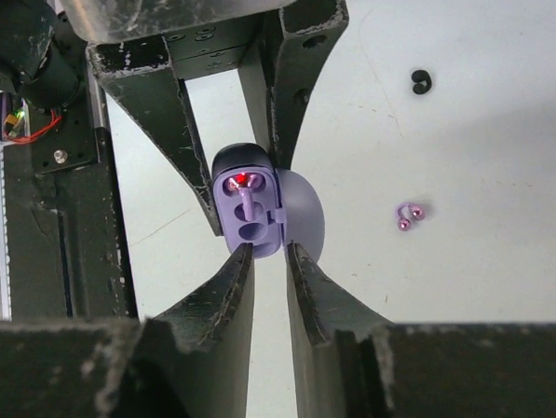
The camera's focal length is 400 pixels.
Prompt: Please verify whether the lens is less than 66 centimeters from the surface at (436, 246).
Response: Yep.

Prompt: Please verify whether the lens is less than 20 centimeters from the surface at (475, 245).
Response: Nope.

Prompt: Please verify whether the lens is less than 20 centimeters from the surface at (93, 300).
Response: Nope.

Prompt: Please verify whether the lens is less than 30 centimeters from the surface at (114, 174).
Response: Nope.

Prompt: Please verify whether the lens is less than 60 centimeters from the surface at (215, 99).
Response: Yep.

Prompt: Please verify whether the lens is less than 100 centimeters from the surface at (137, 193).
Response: Yep.

